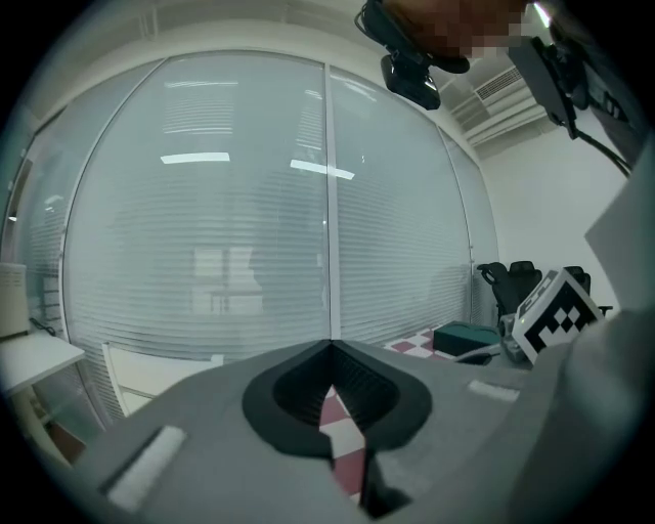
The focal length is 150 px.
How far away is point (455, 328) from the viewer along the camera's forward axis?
409 millimetres

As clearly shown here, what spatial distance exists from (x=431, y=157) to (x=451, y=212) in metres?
0.383

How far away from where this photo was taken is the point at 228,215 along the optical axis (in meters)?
0.360

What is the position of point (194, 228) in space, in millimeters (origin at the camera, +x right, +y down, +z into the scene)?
(-351, -89, 322)

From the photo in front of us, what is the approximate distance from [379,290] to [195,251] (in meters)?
0.572

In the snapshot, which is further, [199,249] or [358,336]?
[358,336]

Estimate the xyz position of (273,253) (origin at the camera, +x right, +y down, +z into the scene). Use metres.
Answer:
(-0.151, -0.026, 0.402)

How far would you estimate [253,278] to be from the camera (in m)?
0.376

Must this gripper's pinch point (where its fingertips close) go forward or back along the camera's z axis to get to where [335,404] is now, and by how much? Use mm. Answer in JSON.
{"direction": "forward", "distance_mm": 127}

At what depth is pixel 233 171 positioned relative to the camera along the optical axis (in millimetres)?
368

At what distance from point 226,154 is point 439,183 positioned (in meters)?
1.070

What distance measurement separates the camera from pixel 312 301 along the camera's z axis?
0.434 meters

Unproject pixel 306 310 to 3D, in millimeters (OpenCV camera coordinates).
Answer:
(-66, 135, 424)

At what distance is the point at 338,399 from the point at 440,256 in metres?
0.771

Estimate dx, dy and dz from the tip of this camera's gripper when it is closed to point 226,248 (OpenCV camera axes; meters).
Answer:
(-0.274, -0.092, 0.245)

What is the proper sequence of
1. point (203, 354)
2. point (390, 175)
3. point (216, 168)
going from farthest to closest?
point (390, 175), point (216, 168), point (203, 354)

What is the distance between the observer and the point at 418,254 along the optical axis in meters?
0.622

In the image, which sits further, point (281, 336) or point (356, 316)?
point (356, 316)

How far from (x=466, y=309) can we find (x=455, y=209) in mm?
669

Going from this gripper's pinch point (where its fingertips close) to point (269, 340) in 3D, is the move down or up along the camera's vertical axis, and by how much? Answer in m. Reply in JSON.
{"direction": "down", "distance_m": 0.156}

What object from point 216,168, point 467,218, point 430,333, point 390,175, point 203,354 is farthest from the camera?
point 467,218

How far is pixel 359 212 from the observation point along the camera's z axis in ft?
1.718

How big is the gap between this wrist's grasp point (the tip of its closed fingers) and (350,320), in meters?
0.395

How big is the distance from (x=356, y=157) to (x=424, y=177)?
1.438 feet

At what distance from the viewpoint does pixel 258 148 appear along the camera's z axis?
1.306 ft

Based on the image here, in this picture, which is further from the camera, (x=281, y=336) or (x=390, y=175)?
(x=390, y=175)

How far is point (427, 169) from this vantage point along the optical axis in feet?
2.389
